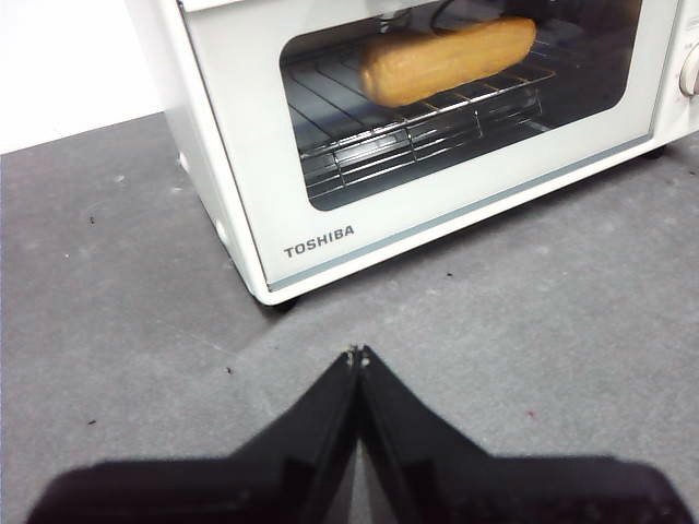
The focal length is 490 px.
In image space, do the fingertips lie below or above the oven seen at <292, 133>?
below
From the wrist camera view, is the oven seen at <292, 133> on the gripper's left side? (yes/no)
yes
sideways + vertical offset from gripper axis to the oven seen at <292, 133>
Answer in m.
0.031 metres to the left, then 0.046 metres up
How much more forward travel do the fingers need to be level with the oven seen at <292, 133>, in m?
0.132 metres
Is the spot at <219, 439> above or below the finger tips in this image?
below
